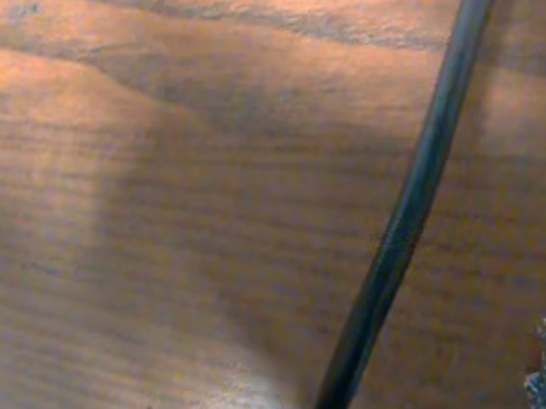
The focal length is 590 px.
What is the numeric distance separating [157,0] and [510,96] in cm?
7.8

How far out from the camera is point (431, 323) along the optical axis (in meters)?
0.108

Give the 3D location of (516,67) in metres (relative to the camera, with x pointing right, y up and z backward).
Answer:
(0.043, 0.025, -0.106)

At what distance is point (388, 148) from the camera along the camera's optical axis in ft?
0.368

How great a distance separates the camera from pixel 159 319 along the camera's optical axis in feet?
0.412

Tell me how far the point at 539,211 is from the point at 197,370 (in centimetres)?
7.3

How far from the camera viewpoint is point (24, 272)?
0.452 feet

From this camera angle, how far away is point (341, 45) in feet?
0.381

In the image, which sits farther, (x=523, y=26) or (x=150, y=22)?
(x=150, y=22)

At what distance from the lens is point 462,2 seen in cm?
10.9

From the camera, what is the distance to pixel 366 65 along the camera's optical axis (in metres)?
0.114

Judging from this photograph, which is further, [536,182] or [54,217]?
[54,217]

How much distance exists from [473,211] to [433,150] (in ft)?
0.043

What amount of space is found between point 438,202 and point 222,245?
0.044 metres

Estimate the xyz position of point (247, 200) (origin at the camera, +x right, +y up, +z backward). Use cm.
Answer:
(-0.5, 0.1, -12.1)

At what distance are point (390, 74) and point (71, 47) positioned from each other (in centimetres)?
7.6

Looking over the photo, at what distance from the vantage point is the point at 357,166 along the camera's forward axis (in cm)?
11.4

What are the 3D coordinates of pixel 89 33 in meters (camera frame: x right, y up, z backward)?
(-0.044, 0.041, -0.136)

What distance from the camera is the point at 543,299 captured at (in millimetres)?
102

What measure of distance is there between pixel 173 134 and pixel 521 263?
7.4 centimetres
